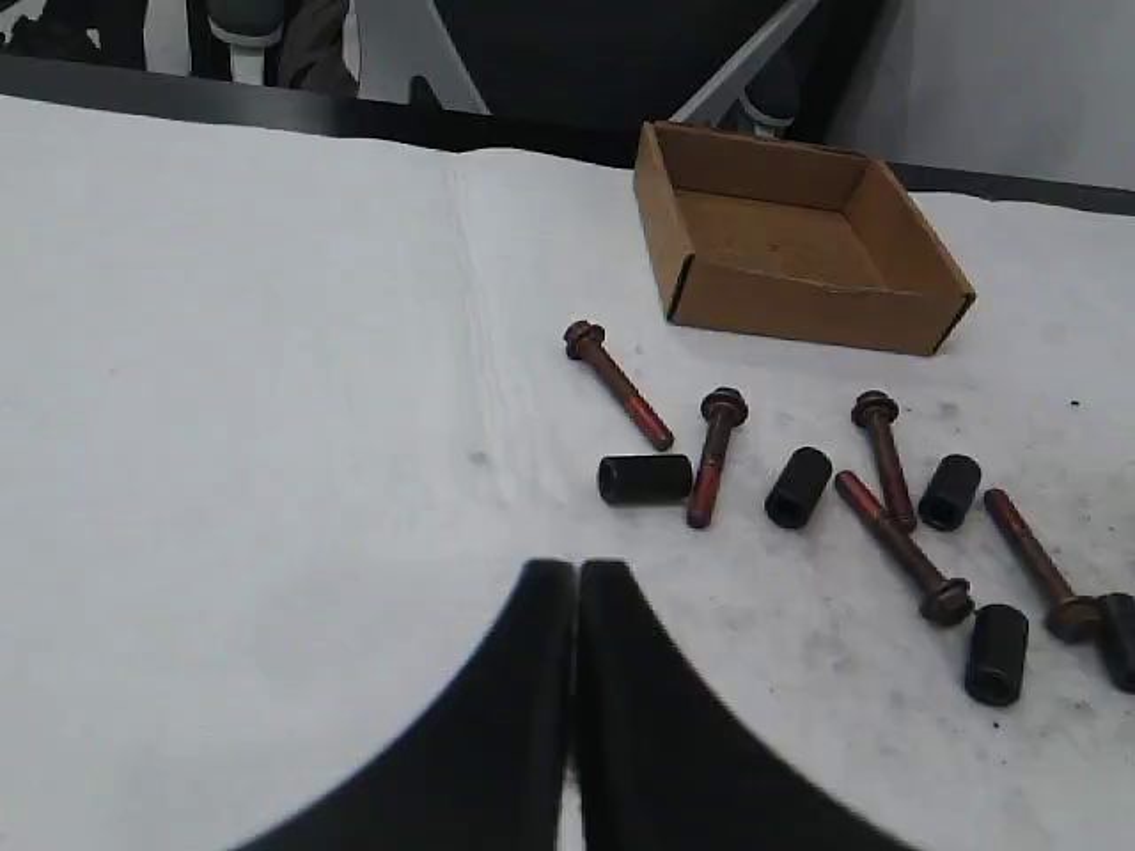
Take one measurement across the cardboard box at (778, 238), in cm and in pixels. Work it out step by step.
Physical span ≈ 15.4 cm
Edge pixels: (642, 219), (955, 264)
Apparent span = √((955 - 642)² + (264 - 219)²) = 316 px
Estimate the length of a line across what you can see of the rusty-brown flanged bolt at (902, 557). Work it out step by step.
Physical span ≈ 5.4 cm
Edge pixels: (853, 511), (964, 617)
Apparent span = √((964 - 853)² + (617 - 511)²) = 153 px
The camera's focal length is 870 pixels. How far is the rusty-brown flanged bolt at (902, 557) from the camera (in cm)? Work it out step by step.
Depth = focal length · physical span / apparent span = 870 · 5.4 / 153 = 30.7 cm
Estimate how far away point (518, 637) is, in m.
0.09
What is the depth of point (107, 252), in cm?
39.5
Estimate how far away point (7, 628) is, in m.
0.26
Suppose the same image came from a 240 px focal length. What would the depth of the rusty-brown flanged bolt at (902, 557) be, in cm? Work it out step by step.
Depth = focal length · physical span / apparent span = 240 · 5.4 / 153 = 8.5 cm
